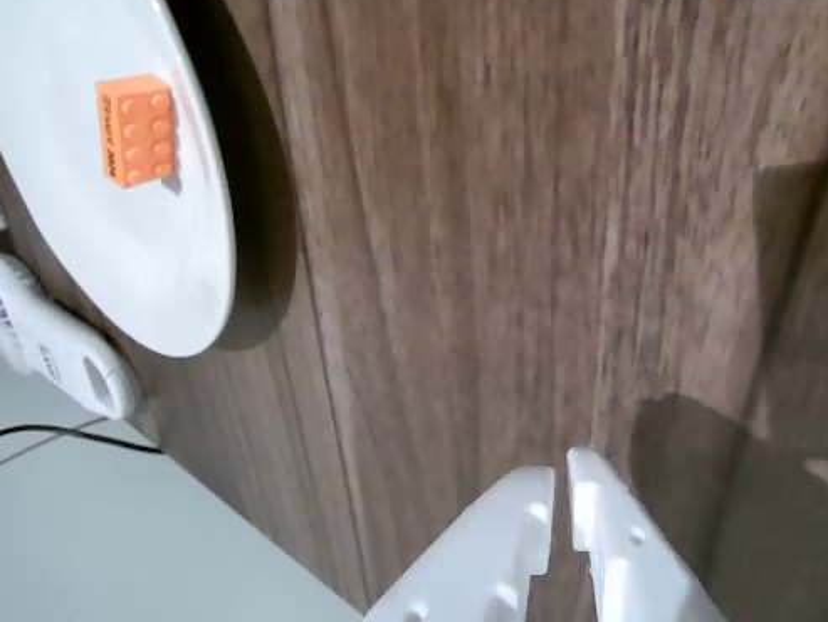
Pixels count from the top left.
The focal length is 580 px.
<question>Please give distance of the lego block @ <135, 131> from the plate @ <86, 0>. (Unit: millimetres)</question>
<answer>approx. 68 mm</answer>
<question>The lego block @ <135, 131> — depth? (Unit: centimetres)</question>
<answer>approx. 19.2 cm</answer>
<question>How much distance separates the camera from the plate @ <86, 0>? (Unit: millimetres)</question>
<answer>approx. 216 mm</answer>
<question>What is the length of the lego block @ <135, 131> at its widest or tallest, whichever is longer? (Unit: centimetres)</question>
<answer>approx. 3.5 cm</answer>
